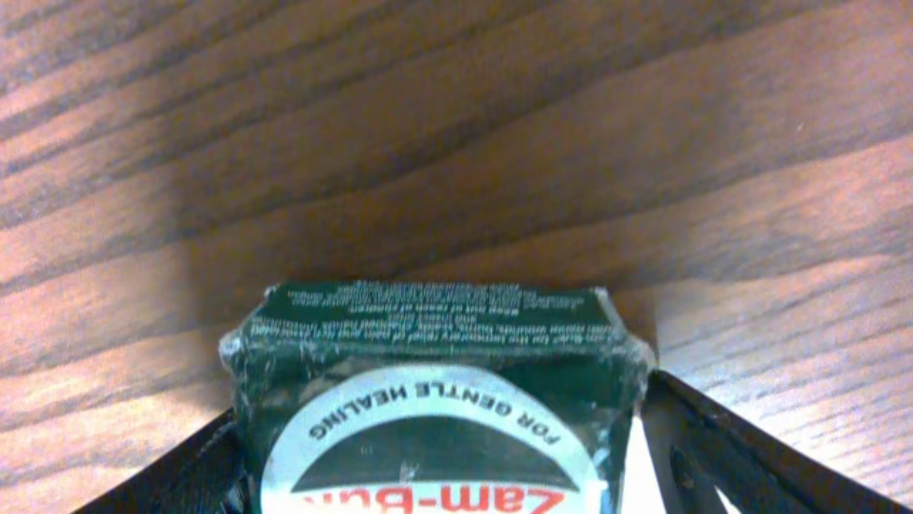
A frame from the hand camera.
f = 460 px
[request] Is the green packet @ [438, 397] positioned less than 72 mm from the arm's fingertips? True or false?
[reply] true
